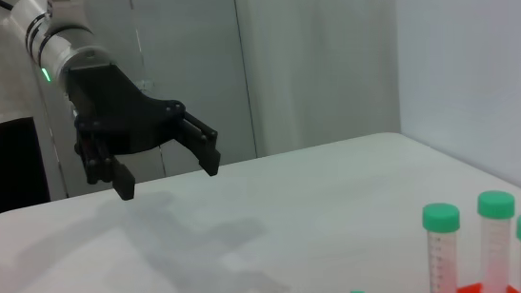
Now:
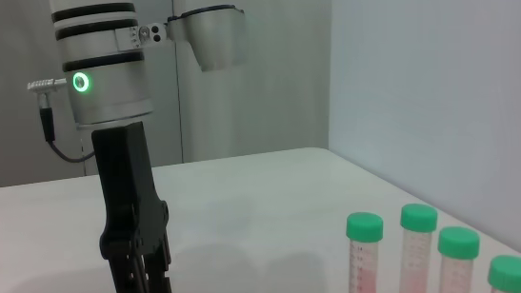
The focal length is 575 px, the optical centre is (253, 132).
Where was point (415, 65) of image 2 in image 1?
[485, 43]
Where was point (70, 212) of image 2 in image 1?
[156, 212]
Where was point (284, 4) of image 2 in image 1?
out of view
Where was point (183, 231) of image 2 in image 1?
[262, 225]
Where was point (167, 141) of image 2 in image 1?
[238, 134]
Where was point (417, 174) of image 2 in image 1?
[494, 154]
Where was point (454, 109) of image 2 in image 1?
out of view
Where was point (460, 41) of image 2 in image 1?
out of view
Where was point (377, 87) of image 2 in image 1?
[446, 68]
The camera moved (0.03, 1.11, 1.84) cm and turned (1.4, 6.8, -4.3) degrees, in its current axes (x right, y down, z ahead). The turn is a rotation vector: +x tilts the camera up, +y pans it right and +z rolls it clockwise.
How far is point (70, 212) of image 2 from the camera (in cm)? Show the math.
Match in image 1: (156, 212)
Lens distortion: small
Without the rotation = (156, 212) rotated by (-1.4, -6.8, 4.3) degrees = (77, 218)
Shift in x = 77 - 70 = 7 px, too small to triangulate
Estimated depth ≈ 67.1 cm
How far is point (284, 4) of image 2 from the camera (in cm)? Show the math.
Match in image 1: out of view, so can't triangulate
Estimated depth ≈ 109.3 cm
